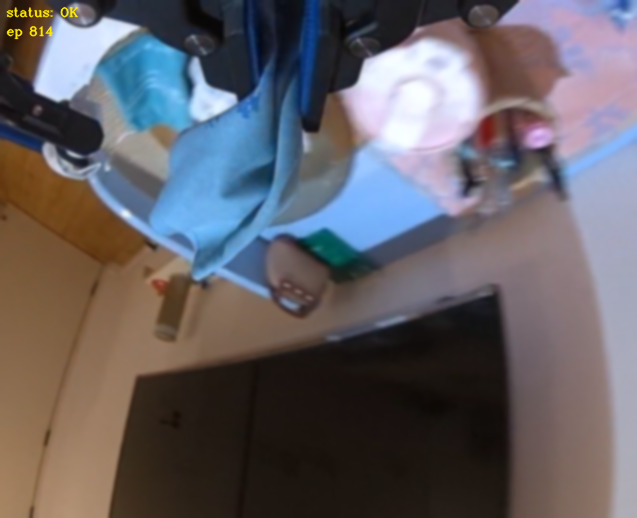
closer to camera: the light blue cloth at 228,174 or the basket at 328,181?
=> light blue cloth
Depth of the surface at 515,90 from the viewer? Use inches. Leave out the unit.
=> 8.6
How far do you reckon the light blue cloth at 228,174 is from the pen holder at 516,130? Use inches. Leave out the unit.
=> 8.2
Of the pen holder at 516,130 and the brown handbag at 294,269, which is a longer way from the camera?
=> brown handbag
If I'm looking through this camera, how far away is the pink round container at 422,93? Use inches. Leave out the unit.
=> 7.7
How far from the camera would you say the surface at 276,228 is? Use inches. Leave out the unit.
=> 22.8
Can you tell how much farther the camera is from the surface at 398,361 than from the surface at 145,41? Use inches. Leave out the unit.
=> 5.3
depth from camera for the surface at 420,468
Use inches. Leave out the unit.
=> 12.7
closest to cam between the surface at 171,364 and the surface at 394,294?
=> surface at 394,294
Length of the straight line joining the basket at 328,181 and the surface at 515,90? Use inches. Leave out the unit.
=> 8.6
